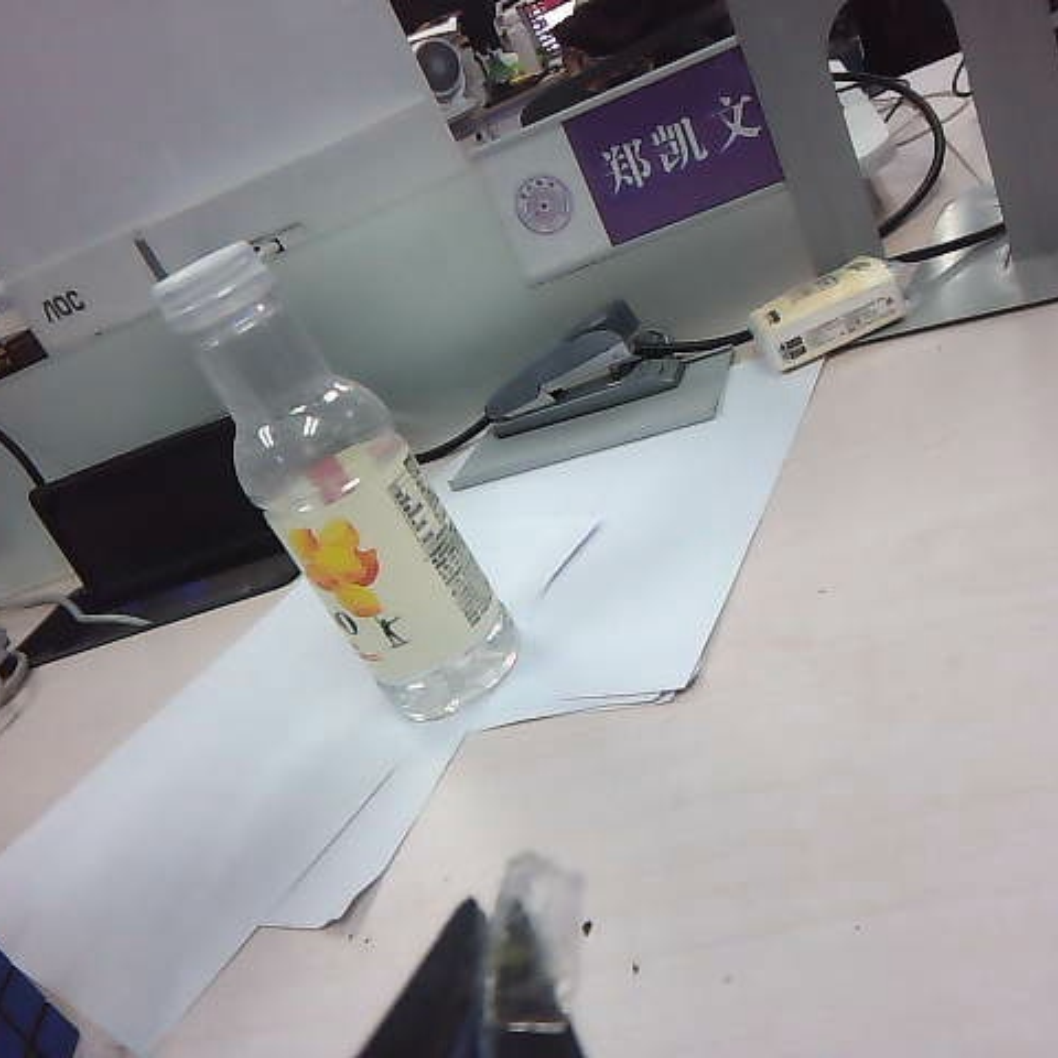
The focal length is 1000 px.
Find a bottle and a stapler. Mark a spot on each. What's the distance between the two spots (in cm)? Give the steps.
Bottle: at (322, 461), depth ≈ 37.6 cm
Stapler: at (594, 373), depth ≈ 64.1 cm
Gap across the image ≈ 12.8 cm
Depth gap = 64.1 − 37.6 = 26.5 cm
Total distance = √(gap across the image² + depth gap²) = √(12.8² + 26.5²) = 29.4 cm
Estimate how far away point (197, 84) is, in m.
0.779
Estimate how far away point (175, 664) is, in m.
0.597
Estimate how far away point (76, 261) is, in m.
0.930
